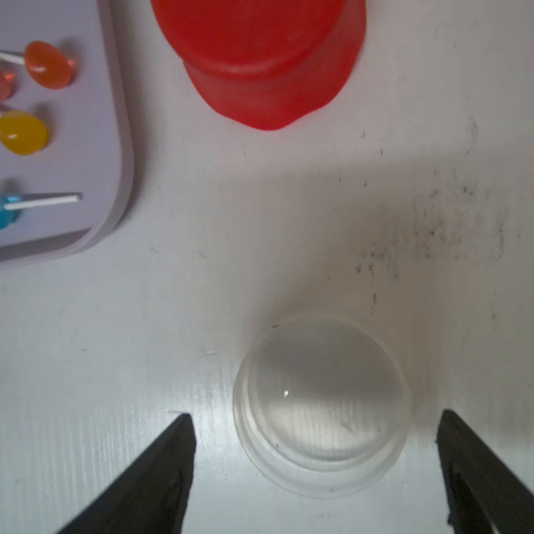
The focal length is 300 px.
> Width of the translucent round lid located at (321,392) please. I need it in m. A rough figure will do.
0.07 m
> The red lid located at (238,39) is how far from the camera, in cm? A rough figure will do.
9 cm
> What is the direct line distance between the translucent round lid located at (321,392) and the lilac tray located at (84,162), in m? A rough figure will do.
0.13 m
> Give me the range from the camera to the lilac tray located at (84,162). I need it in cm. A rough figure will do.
13 cm
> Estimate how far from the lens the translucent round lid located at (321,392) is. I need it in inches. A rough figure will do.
5 in
